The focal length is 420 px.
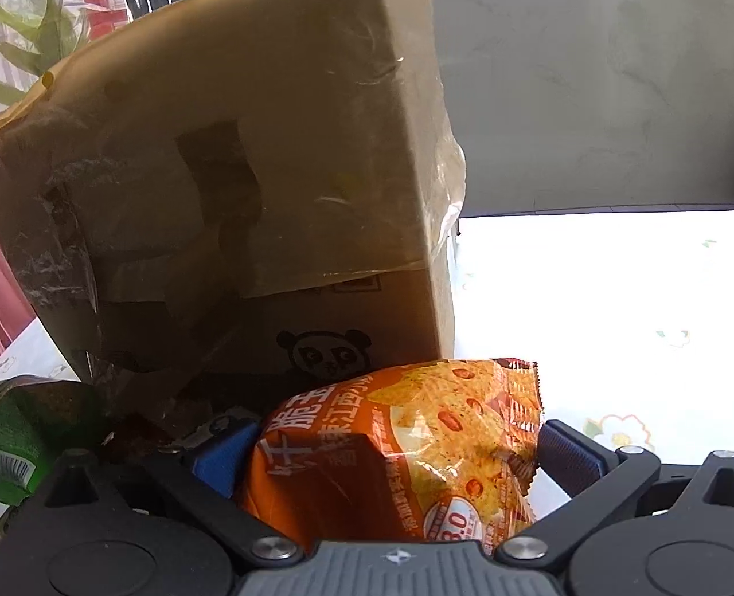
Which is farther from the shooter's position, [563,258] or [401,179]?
[563,258]

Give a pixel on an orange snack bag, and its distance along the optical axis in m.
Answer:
(413, 447), 0.102 m

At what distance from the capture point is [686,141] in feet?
3.836

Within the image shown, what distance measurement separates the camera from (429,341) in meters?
0.182

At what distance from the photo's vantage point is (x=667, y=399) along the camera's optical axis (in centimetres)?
18.4

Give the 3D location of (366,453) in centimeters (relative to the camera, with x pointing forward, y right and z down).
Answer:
(10.1, 0.0, 3.8)

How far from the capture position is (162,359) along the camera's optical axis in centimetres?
19.9

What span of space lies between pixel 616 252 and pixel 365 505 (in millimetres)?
303

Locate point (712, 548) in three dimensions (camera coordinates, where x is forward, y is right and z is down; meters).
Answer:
(0.041, 0.052, 0.038)

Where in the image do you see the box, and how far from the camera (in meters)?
(241, 172), 0.148 meters

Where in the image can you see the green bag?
(6, 441)

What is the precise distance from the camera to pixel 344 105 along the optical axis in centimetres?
12.7

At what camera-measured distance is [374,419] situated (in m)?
0.108

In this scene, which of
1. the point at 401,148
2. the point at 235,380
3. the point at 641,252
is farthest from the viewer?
the point at 641,252

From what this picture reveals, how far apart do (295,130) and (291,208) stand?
0.030 m

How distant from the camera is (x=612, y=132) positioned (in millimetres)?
1230

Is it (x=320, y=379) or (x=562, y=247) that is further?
(x=562, y=247)

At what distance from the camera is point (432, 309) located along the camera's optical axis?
0.566 feet

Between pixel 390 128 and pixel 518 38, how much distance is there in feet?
4.365

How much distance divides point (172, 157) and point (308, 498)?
0.131 m
